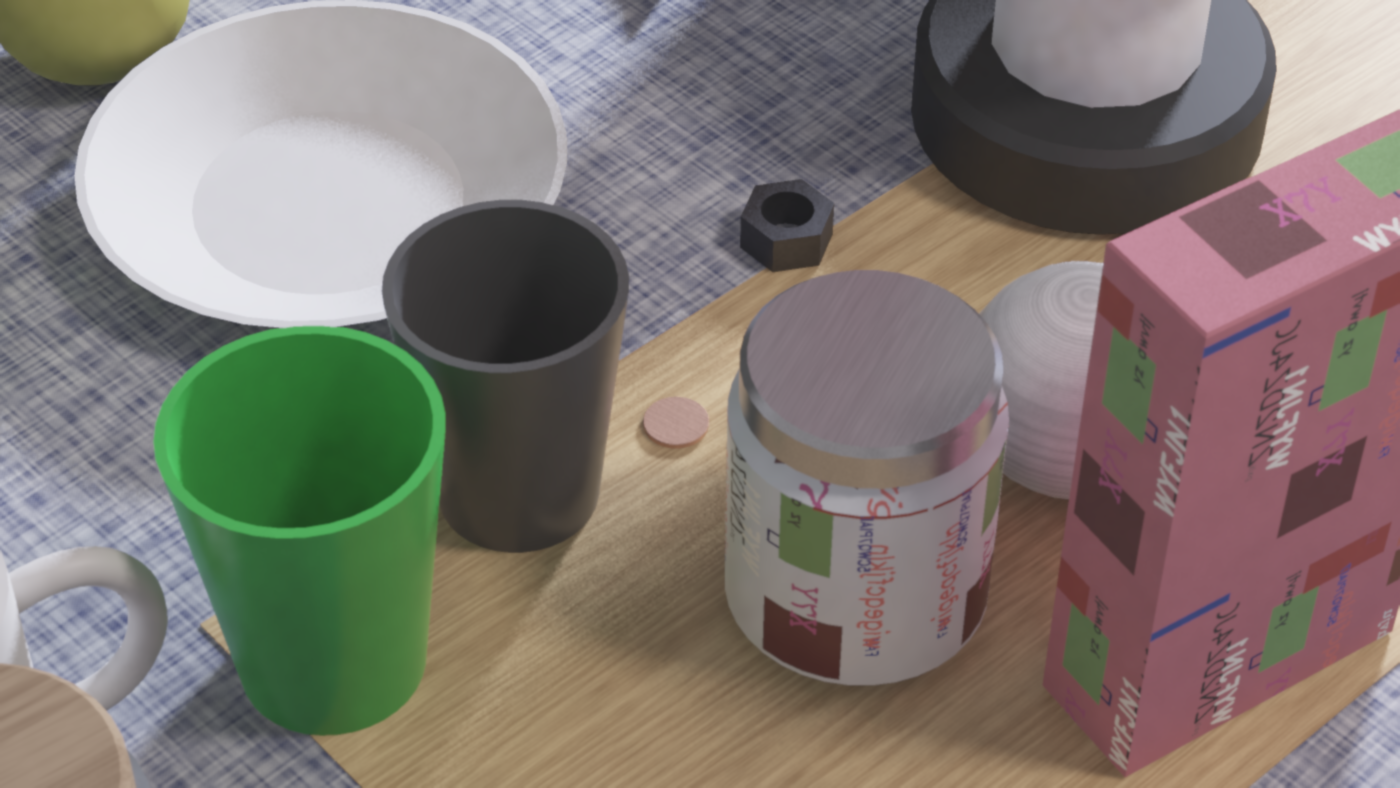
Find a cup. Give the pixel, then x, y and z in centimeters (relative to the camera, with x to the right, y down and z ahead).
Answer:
(512, 314), at (-5.3, -2.2, 81.1)

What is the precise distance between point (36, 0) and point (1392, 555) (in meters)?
0.448

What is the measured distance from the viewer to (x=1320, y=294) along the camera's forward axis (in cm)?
65.4

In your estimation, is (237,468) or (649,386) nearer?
(237,468)

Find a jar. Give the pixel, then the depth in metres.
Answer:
(863, 476), 0.716 metres

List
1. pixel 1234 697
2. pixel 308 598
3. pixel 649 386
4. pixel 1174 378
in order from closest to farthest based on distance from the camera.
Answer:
pixel 1174 378 → pixel 308 598 → pixel 1234 697 → pixel 649 386

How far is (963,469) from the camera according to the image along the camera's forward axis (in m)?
0.728

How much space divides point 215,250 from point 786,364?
0.237 m

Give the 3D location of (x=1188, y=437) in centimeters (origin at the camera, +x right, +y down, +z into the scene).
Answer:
(11.2, 1.0, 66.2)

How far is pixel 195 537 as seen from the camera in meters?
0.711

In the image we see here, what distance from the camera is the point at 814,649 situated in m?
0.764

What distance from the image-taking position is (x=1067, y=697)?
0.768 metres

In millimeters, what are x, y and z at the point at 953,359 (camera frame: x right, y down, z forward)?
(64, -9, 732)

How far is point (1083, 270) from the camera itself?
798mm

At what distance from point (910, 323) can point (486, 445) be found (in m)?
0.119

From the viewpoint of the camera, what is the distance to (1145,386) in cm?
67.0

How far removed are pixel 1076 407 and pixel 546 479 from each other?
0.145 meters

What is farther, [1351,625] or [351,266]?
[351,266]

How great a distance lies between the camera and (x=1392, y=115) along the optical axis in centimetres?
69.0
